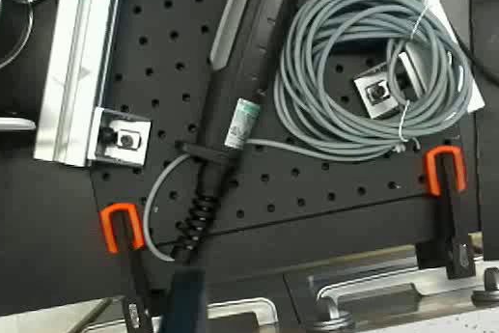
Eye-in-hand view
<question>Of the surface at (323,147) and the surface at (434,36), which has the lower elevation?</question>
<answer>the surface at (323,147)</answer>
